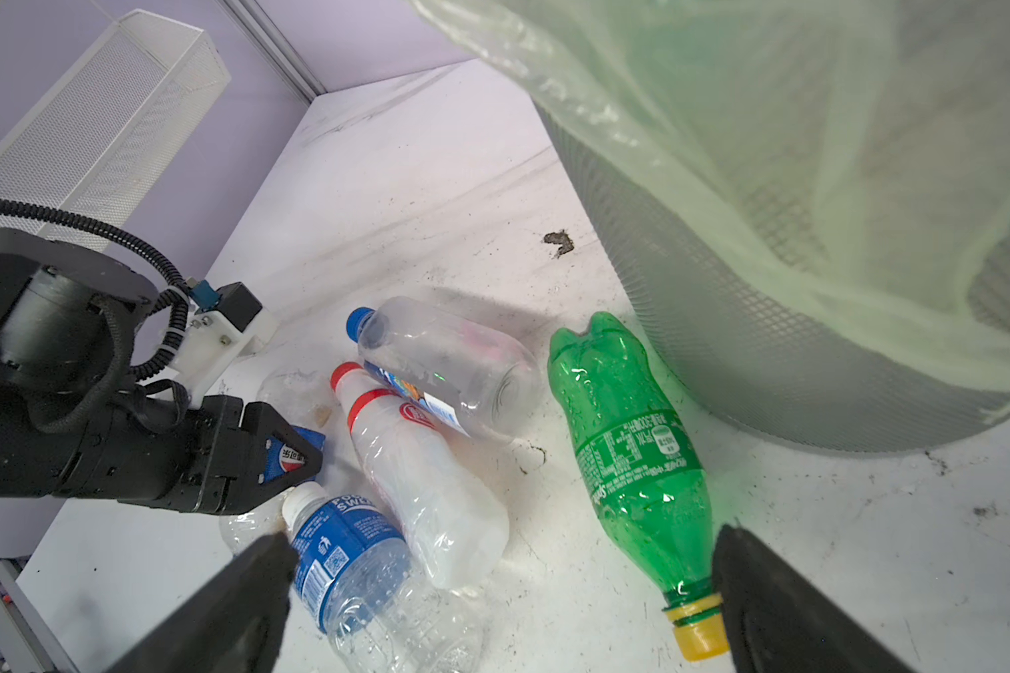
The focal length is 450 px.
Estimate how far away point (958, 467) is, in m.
0.215
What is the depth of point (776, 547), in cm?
23.0
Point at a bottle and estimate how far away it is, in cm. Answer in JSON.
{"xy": [636, 459], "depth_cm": 22.0}
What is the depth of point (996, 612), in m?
0.189
